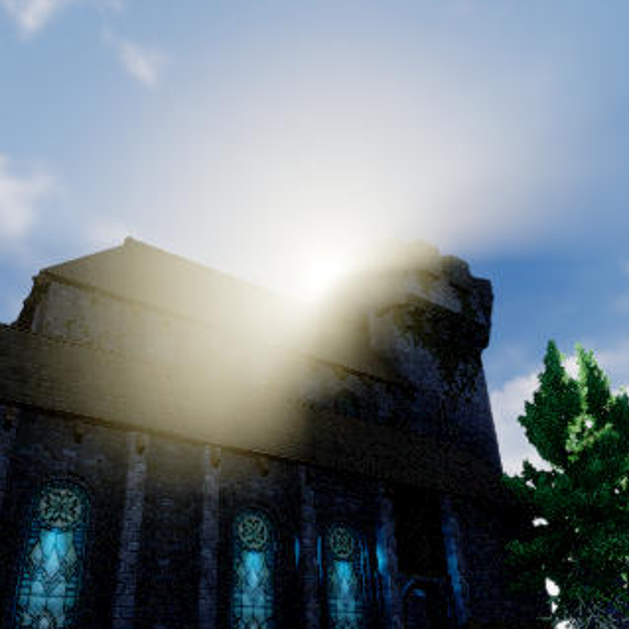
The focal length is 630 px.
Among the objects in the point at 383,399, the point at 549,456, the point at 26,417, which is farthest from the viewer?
the point at 383,399

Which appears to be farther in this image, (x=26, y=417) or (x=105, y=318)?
(x=105, y=318)

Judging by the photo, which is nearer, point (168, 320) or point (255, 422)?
point (255, 422)

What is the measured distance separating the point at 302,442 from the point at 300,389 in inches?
194

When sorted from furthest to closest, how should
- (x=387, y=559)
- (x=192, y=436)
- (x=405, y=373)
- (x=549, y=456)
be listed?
(x=405, y=373), (x=549, y=456), (x=387, y=559), (x=192, y=436)

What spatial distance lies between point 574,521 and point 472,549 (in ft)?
12.2

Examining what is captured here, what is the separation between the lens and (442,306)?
31673 millimetres

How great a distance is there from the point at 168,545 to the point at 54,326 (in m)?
8.34

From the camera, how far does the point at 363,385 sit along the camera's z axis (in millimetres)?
26466

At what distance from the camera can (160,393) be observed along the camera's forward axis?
18.0 metres

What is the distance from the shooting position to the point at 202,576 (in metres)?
14.7

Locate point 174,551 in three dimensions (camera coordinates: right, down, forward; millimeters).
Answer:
(-3440, 5880, 15151)

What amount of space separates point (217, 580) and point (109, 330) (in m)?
9.30

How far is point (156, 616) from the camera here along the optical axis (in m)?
14.1

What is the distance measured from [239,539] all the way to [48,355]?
276 inches

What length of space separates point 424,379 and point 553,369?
7107mm

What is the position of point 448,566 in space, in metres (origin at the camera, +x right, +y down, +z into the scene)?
(4.47, 8.41, 19.85)

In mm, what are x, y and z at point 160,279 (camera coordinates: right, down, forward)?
(-5790, -1207, 24756)

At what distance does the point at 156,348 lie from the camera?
21.4 m

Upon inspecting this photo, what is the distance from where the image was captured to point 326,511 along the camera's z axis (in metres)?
18.3

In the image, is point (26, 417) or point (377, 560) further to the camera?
point (377, 560)

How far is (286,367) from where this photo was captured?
80.4ft

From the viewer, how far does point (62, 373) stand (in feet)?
54.3
